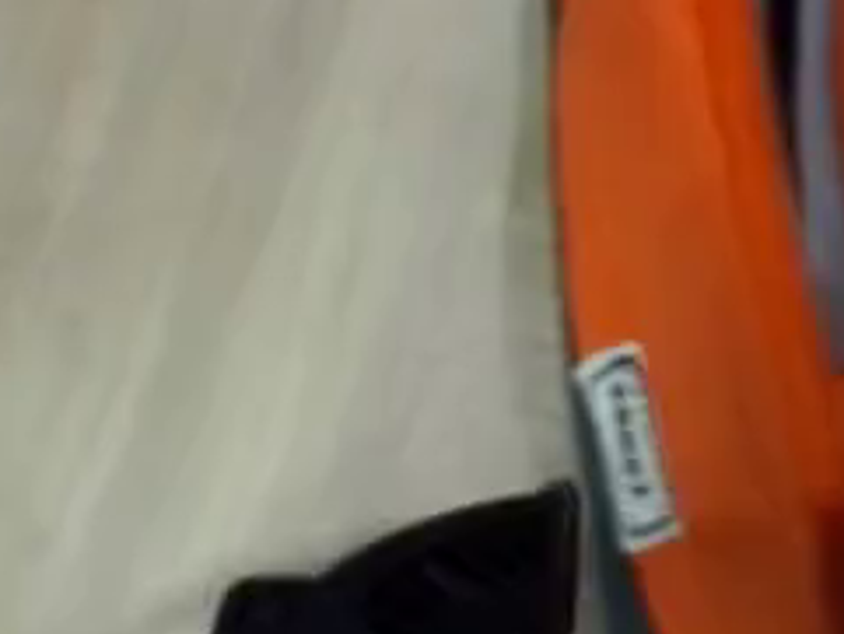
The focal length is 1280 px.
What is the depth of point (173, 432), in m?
0.285
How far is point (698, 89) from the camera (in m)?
0.206
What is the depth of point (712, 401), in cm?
22.1
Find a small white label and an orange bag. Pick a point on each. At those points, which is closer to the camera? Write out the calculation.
Small white label: pixel (611, 373), depth ~ 24.0 cm
Orange bag: pixel (807, 474), depth ~ 19.1 cm
Depths: 19.1 < 24.0
Closer to the camera: orange bag
